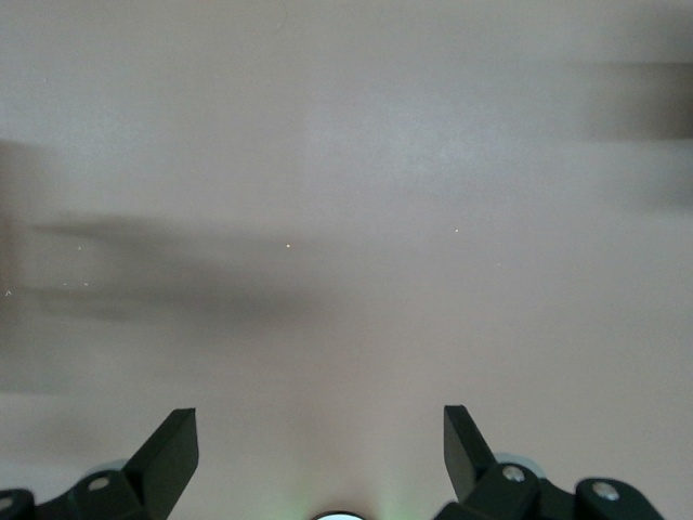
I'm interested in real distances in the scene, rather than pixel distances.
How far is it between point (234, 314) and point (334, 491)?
34.4 centimetres

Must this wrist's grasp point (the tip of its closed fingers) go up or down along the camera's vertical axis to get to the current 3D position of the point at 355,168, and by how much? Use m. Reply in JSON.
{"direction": "up", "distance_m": 0.192}

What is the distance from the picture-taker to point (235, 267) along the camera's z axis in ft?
2.056

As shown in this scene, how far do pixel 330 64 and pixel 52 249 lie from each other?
1.619ft

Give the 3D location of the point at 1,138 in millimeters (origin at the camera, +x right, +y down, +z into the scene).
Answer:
(-496, -177, 593)

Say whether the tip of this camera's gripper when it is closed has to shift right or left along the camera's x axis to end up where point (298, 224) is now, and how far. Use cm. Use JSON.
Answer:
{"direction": "left", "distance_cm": 6.3}

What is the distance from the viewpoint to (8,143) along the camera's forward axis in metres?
0.595

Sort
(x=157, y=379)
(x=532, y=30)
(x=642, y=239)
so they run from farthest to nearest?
(x=157, y=379) > (x=642, y=239) > (x=532, y=30)

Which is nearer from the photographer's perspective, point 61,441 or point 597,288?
point 597,288

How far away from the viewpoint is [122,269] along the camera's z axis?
629mm

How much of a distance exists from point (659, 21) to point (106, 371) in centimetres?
94.6

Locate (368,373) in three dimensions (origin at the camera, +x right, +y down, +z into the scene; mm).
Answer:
(31, 175, 657)

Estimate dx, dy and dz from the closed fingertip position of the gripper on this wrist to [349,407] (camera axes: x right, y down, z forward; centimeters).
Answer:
(1.1, 17.4, 50.5)

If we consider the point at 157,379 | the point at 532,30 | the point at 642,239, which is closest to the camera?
the point at 532,30

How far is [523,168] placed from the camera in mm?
594

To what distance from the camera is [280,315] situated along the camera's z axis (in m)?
0.640

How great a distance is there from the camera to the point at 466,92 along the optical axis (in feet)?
1.888

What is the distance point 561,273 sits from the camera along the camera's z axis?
62.2cm

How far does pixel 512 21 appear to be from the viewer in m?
0.557

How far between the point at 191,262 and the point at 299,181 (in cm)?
20.4

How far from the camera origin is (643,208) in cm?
60.2

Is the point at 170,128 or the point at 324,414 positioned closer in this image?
the point at 170,128

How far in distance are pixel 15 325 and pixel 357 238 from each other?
55.1 cm

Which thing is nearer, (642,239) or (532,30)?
(532,30)

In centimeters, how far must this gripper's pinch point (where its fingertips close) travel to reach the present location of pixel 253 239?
48.2

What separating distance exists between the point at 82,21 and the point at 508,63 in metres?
0.581

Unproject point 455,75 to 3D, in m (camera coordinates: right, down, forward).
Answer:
(0.145, -0.255, 0.571)
